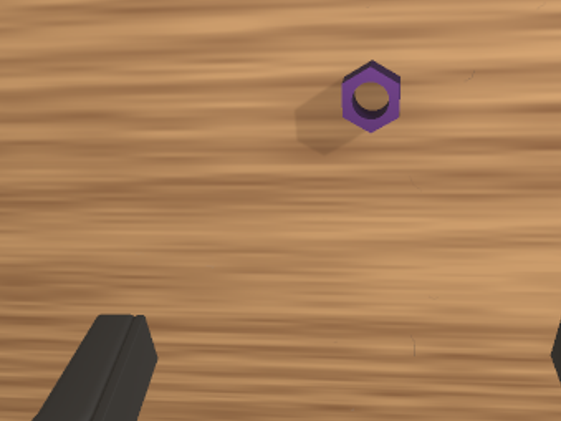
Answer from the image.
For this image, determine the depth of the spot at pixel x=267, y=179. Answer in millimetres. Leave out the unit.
232
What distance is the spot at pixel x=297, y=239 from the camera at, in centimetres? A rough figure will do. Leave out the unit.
24
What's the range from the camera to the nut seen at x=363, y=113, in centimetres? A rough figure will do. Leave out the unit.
21
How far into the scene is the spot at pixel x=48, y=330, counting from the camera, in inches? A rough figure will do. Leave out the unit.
11
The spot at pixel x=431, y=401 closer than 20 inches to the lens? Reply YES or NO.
YES
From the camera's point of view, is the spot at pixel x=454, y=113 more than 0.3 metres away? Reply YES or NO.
NO
